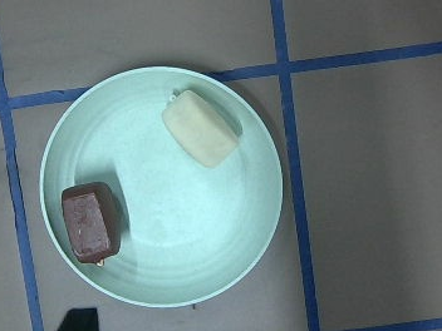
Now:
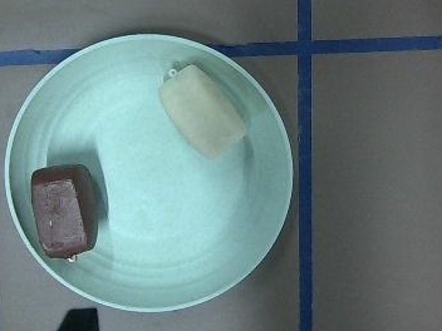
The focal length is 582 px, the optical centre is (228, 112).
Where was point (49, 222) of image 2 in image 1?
[78, 231]
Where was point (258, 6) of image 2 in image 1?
[240, 37]
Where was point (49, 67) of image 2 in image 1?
[71, 102]
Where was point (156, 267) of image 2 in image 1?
[174, 269]
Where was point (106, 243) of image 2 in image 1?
[129, 252]
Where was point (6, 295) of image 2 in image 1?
[48, 304]
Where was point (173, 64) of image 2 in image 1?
[173, 91]
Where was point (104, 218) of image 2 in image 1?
[126, 230]
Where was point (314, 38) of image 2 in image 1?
[291, 59]
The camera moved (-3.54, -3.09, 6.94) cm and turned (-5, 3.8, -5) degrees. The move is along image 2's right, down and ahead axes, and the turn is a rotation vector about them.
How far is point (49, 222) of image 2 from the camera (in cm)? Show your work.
In image 1: (78, 231)
Lens distortion: small
With the camera's turn undone = (78, 231) rotated by (5, -3.8, 5) degrees = (31, 166)
Shift in y = 166 − 222 = -56 px
Pixels from centre = 166 − 112 = 54 px
Depth = (focal length × move down − pixels from centre × move ahead) ÷ shift = (582 × (-3.09) − 54 × 6.94) ÷ (-56) = (-1798.38 − 374.76) ÷ (-56) = -2173.14 ÷ (-56) = 38.8 cm
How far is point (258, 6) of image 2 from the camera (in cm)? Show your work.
In image 1: (240, 37)
Lens distortion: small
With the camera's turn undone = (240, 37) rotated by (5, -3.8, 5) degrees = (210, -16)
Shift in x = 210 − 258 = -48 px
Pixels from centre = 210 − 228 = -18 px
Depth = (focal length × move right − pixels from centre × move ahead) ÷ shift = (582 × (-3.54) − (-18) × 6.94) ÷ (-48) = (-2060.28 − (-124.92)) ÷ (-48) = -1935.36 ÷ (-48) = 40.3 cm
